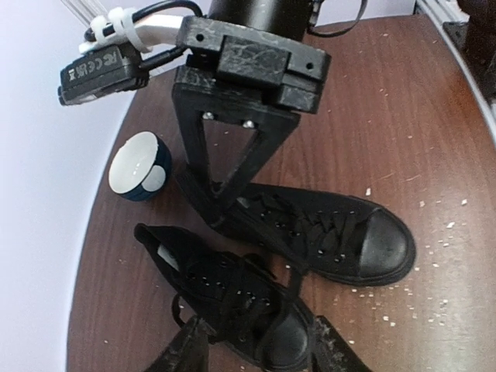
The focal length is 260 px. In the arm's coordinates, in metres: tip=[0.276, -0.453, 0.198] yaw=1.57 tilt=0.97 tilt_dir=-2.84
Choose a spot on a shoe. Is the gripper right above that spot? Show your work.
Shoe: at (250, 313)
Spot straight below the gripper: (327, 320)
Error right in the image ≈ -0.064 m
Error up in the image ≈ 0.010 m
Image right, in the arm's axes = (cos(yaw), sin(yaw)) = (cos(1.57), sin(1.57)) = (0.001, 1.000)
Image up, in the arm's axes = (-sin(yaw), cos(yaw)) = (-1.000, 0.001)
Move = error right * image right + error up * image up = -0.064 * (0.001, 1.000) + 0.010 * (-1.000, 0.001) = (-0.010, -0.064) m
Goal = tip + move = (0.276, -0.453) + (-0.010, -0.064) = (0.266, -0.517) m
Distance to move = sqrt((-0.010)^2 + (-0.064)^2) = 0.065 m
Lined up (within 0.02 m)? 0.065 >= 0.02, so no
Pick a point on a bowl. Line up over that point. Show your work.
Bowl: at (140, 172)
Spot straight below the gripper: (327, 320)
Error right in the image ≈ -0.231 m
Error up in the image ≈ 0.193 m
Image right, in the arm's axes = (cos(yaw), sin(yaw)) = (cos(1.57), sin(1.57)) = (0.001, 1.000)
Image up, in the arm's axes = (-sin(yaw), cos(yaw)) = (-1.000, 0.001)
Move = error right * image right + error up * image up = -0.231 * (0.001, 1.000) + 0.193 * (-1.000, 0.001) = (-0.193, -0.231) m
Goal = tip + move = (0.276, -0.453) + (-0.193, -0.231) = (0.083, -0.684) m
Distance to move = sqrt((-0.193)^2 + (-0.231)^2) = 0.301 m
Lined up before the move (within 0.02 m)? 0.301 >= 0.02, so no
